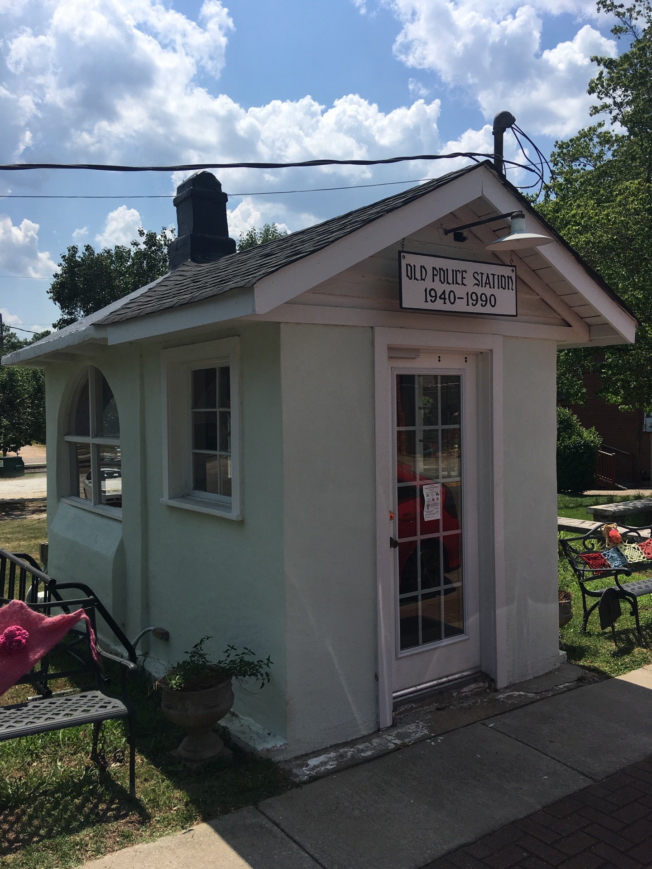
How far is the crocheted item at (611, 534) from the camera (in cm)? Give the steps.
Endpoints: (604, 524), (612, 547)
Actual span ≈ 26.3 cm
Span in pixels = √((612 − 604)² + (547 − 524)²) = 24 px
Focal length ≈ 710 px
Depth = focal length × actual span / span in pixels = 710 × 26.3 / 24 = 778.0 cm
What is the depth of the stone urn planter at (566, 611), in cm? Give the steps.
Endpoints: (562, 589), (563, 627)
Actual span ≈ 32.5 cm
Span in pixels = √((563 − 562)² + (627 − 589)²) = 38 px
Depth = focal length × actual span / span in pixels = 710 × 32.5 / 38 = 607.2 cm
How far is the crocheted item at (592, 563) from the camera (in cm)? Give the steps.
Endpoints: (584, 552), (603, 572)
Actual span ≈ 26.8 cm
Span in pixels = √((603 − 584)² + (572 − 552)²) = 28 px
Depth = focal length × actual span / span in pixels = 710 × 26.8 / 28 = 679.6 cm
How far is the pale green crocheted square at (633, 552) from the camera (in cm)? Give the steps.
Endpoints: (617, 548), (645, 560)
Actual span ≈ 34.4 cm
Span in pixels = √((645 − 617)² + (560 − 548)²) = 30 px
Depth = focal length × actual span / span in pixels = 710 × 34.4 / 30 = 814.1 cm
